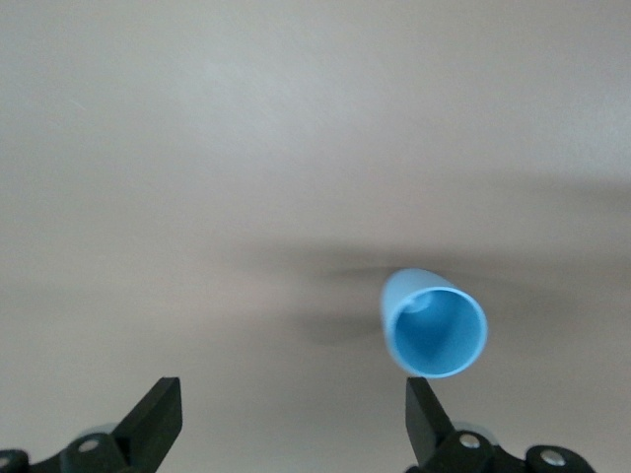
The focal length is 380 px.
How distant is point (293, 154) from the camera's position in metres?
0.379

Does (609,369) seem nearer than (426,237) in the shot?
No

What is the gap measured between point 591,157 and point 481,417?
1.011 feet

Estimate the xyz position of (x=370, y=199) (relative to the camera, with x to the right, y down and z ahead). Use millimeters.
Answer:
(52, -42, 389)

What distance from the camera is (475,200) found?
0.387m

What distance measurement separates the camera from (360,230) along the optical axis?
15.58 inches

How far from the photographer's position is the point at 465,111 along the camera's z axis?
1.208 ft

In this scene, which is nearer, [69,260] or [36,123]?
[36,123]

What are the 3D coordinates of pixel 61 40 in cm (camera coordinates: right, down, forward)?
(-24.2, -18.8, 35.6)

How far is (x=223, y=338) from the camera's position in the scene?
423 mm

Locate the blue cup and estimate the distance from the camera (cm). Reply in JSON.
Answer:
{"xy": [435, 331], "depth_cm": 36.3}

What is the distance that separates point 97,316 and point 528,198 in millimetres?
476

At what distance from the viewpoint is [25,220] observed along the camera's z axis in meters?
0.394

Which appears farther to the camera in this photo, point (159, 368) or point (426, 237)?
point (159, 368)

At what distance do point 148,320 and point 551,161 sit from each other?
454mm

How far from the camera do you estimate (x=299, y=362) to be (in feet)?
1.410

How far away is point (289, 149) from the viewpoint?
37.8 cm

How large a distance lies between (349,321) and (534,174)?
0.797ft
